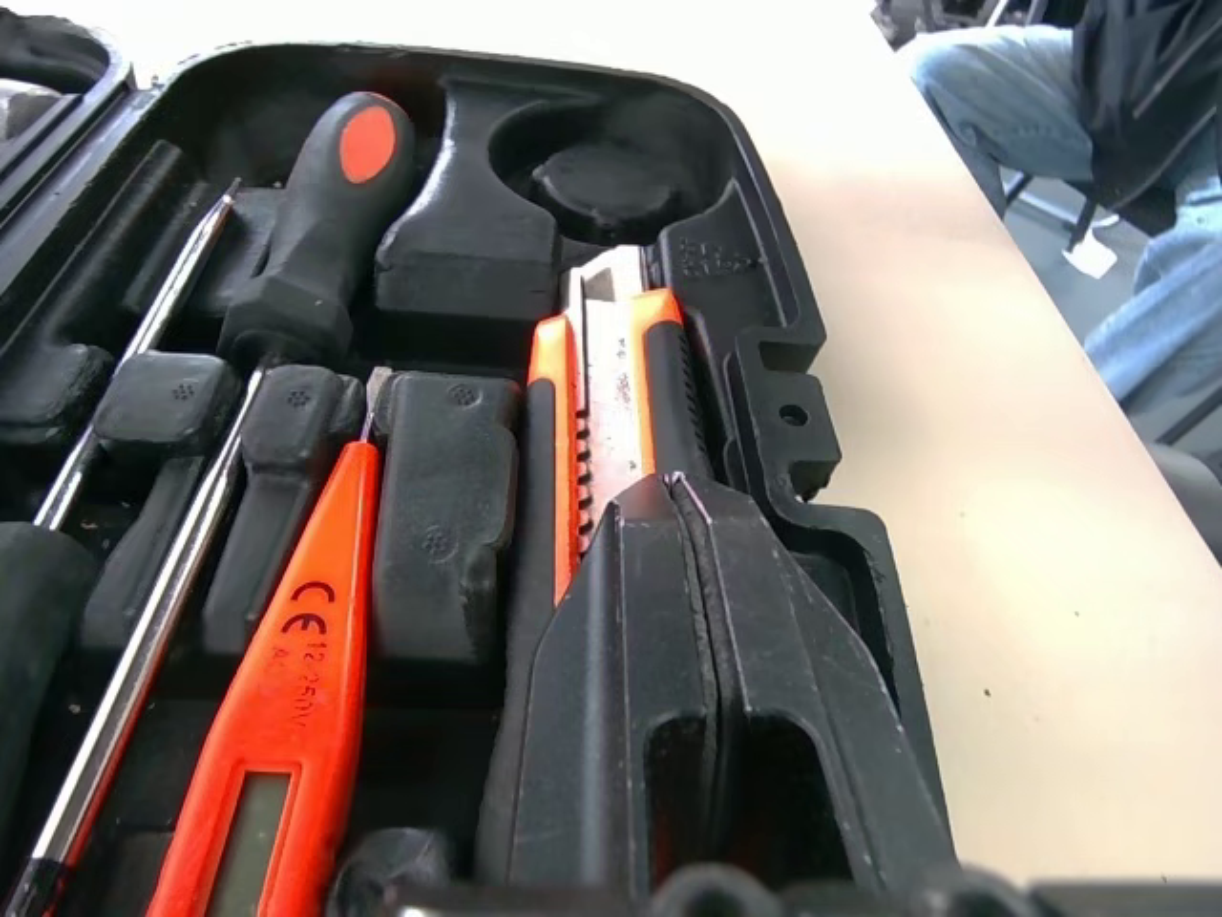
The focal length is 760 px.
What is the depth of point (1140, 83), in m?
0.878
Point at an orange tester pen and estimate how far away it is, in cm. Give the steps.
Position in the image: (287, 705)
Opposite edges: (237, 672), (362, 715)
Span in the image = sqrt((362 - 237)**2 + (715 - 672)**2) = 132 px
Actual span ~ 1.6 cm
Depth = focal length * actual span / span in the image = 760 * 1.6 / 132 = 9.2 cm
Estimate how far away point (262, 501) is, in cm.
11.2
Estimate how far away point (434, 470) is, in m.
0.116
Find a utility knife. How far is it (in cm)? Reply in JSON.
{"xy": [613, 384], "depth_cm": 13.6}
